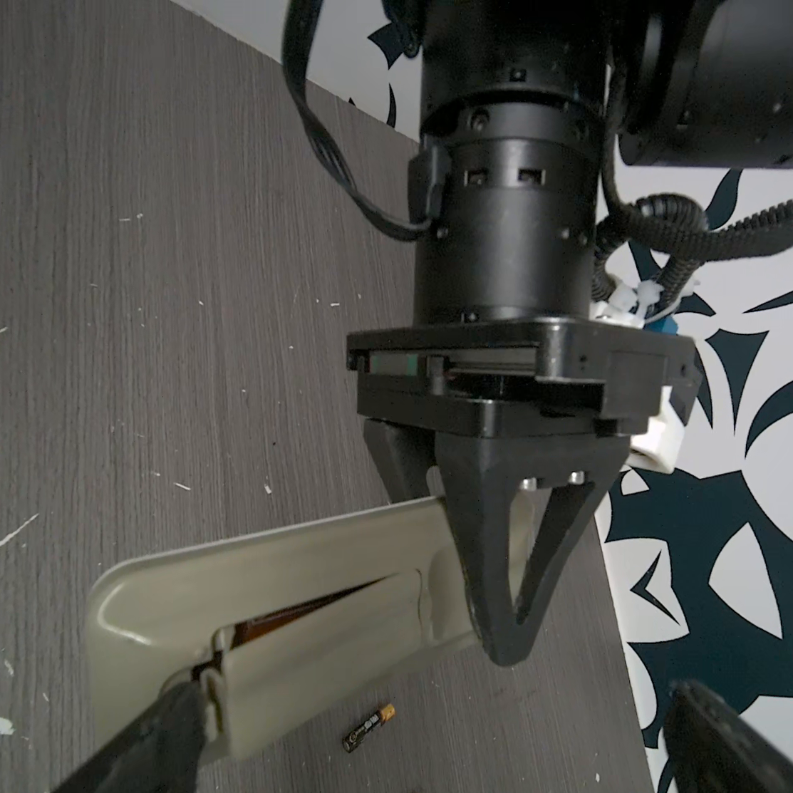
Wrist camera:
> What's the forward offset of the remote control at (260,583) from the fingertips along the tool axis?
Roughly 0.025 metres.
> For the gripper to line up with the remote control at (260,583), what vertical move in the gripper's frame is needed?
That's 0.007 metres up, gripper frame.
> What lateral offset separates the remote control at (260,583) from the gripper's fingertips?
From here, 0.041 metres left.
